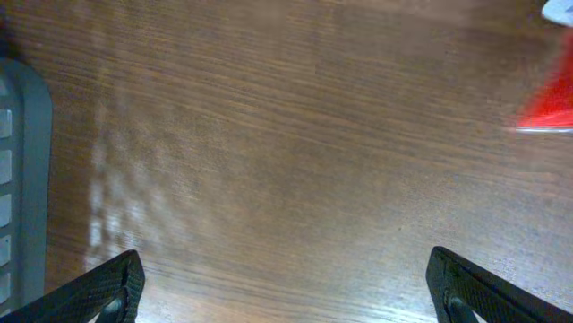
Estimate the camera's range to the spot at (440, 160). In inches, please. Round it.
Somewhere near 9 in.
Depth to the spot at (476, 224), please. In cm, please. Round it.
About 23 cm.
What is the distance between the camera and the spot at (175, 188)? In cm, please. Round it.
Its depth is about 26 cm.
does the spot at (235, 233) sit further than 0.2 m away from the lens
Yes.
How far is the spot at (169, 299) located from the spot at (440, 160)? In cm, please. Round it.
Roughly 28 cm.
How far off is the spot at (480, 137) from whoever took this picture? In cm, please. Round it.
Around 22 cm.
